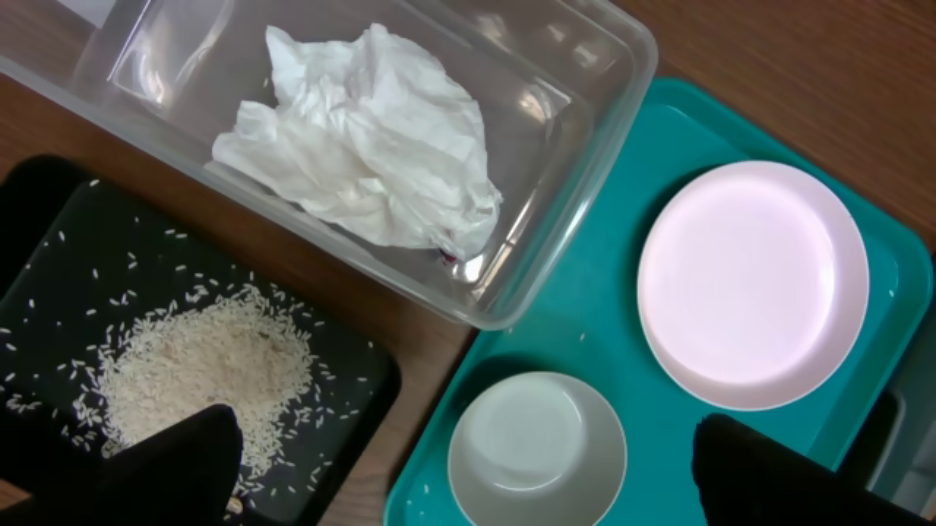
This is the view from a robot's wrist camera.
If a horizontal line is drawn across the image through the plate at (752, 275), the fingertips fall below it.
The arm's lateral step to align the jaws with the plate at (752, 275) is 22.4 cm right.
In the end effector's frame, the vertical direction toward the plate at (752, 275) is down.
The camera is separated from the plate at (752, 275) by 37.3 cm.
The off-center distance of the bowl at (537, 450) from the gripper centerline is 5.2 cm right.
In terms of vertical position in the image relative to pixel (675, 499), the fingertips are further up.
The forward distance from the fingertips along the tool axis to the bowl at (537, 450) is 18.8 cm.
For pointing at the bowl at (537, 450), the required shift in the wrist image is down.
